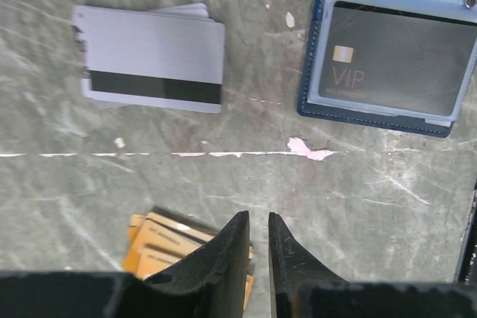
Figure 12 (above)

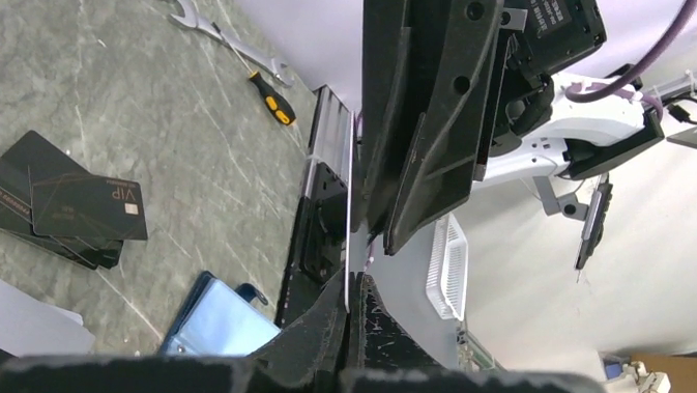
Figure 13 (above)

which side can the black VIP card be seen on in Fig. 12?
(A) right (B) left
A
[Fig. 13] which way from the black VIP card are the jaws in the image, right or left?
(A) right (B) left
A
